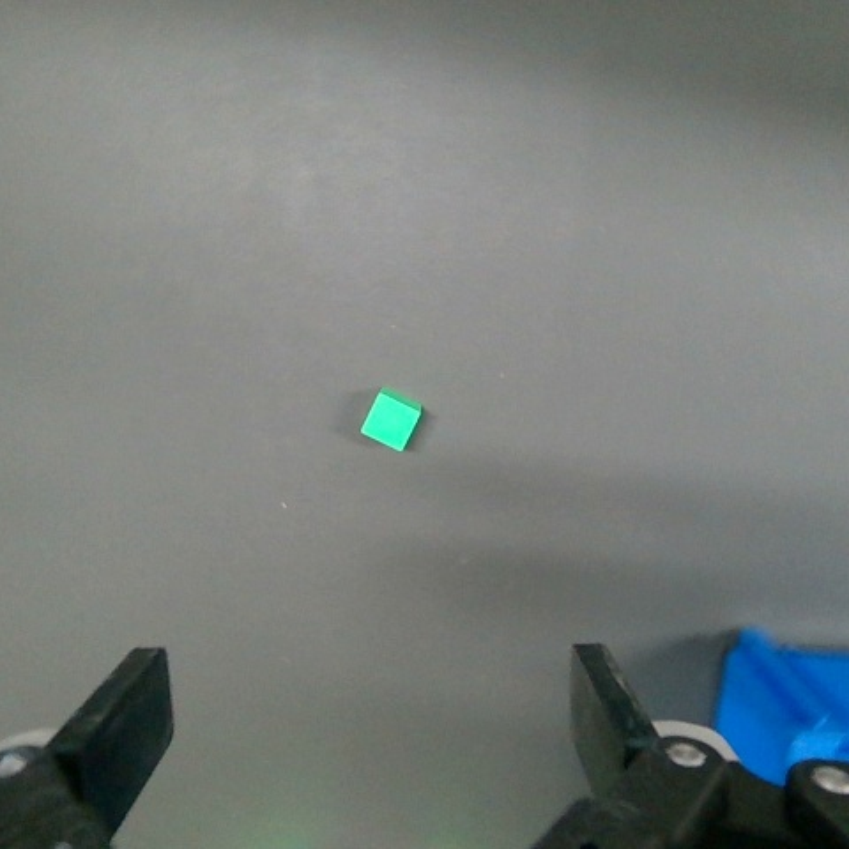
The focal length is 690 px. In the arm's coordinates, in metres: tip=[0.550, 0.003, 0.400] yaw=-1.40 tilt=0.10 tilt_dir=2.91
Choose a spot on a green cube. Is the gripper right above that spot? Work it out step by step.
Green cube: at (393, 420)
Where the gripper would land: (423, 418)
Gap right in the image ≈ -0.022 m
Gap up in the image ≈ 0.005 m
Image right, in the arm's axes = (cos(yaw), sin(yaw)) = (cos(-1.40), sin(-1.40)) = (0.170, -0.985)
Image up, in the arm's axes = (-sin(yaw), cos(yaw)) = (0.985, 0.170)
Move = gap right · image right + gap up · image up = -0.022 · (0.170, -0.985) + 0.005 · (0.985, 0.170) = (0.001, 0.023) m
Target = tip + move = (0.550, 0.003) + (0.001, 0.023) = (0.551, 0.026) m
Distance to move = √(0.001² + 0.023²) = 0.023 m
Lined up (within 0.02 m)? 0.023 ≥ 0.02, so no
